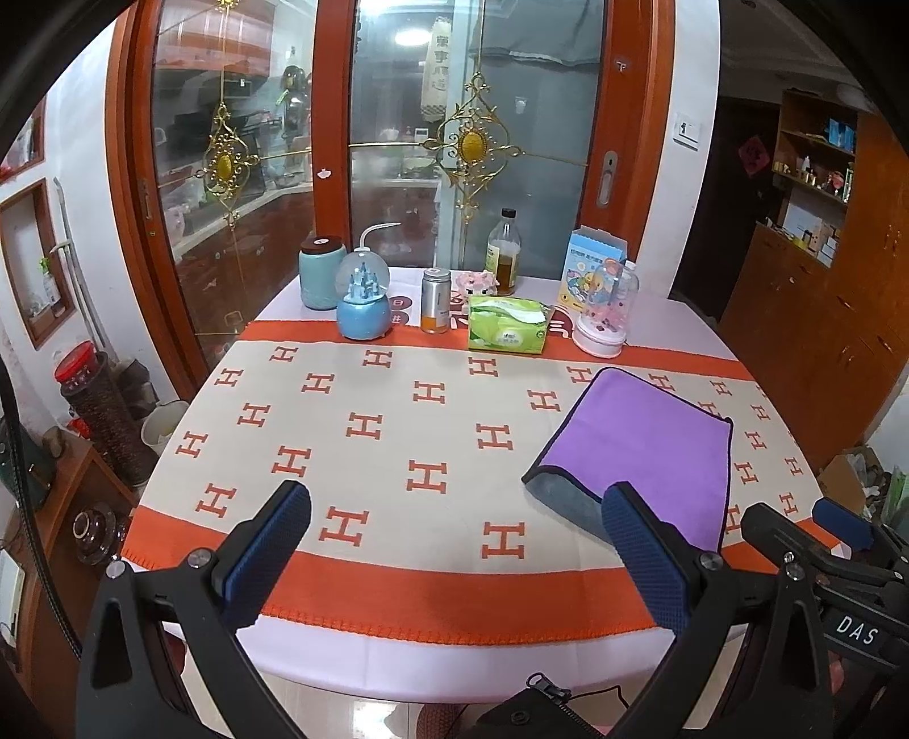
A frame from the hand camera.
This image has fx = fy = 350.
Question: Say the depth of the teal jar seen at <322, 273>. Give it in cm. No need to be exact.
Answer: 63

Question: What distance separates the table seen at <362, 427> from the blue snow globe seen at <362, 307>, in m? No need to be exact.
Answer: 0.22

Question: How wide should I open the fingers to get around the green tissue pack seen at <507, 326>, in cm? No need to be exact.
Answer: 14

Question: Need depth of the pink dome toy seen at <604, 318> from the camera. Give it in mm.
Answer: 605

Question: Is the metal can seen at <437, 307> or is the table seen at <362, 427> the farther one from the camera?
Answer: metal can

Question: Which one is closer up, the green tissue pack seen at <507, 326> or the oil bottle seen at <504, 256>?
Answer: green tissue pack

